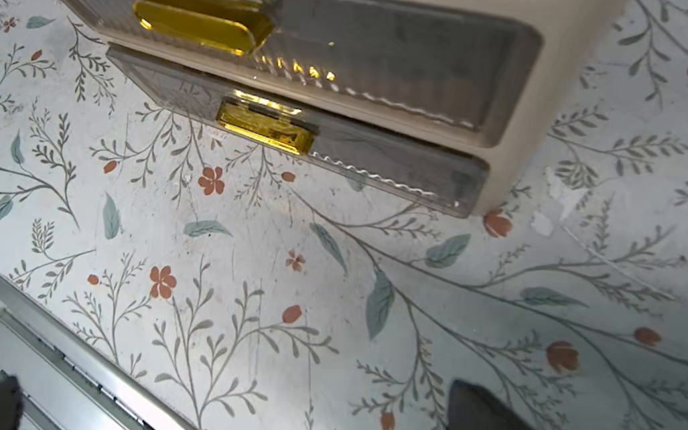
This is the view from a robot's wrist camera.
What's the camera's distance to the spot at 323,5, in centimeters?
It's 13.1 cm away.

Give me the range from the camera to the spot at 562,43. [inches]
It's about 4.8 in away.

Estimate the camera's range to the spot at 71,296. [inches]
It's about 10.5 in away.

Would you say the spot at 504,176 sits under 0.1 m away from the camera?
no

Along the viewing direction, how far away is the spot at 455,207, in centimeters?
I'd say 23.5 cm.

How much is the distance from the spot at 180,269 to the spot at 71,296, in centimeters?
approx 7.8 cm

